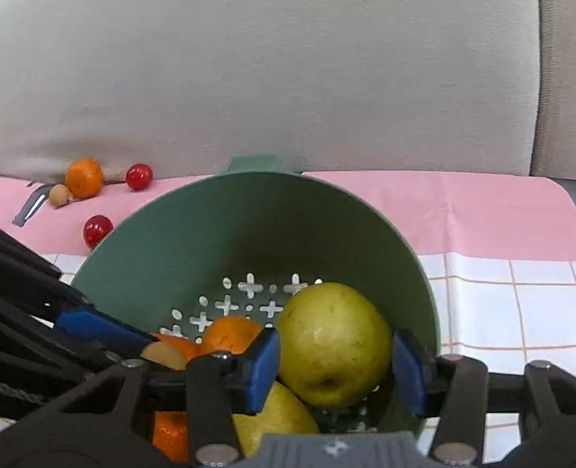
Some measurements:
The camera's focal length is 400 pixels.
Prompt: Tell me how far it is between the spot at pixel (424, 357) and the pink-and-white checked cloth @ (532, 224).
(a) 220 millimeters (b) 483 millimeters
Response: a

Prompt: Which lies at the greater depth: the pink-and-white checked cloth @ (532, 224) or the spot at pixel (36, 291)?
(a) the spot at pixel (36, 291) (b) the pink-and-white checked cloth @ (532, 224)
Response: b

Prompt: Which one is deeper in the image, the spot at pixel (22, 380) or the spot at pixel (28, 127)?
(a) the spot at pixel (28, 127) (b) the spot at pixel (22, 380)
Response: a

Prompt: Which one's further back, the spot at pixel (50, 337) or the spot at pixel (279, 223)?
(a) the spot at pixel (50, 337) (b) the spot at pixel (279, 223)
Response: b

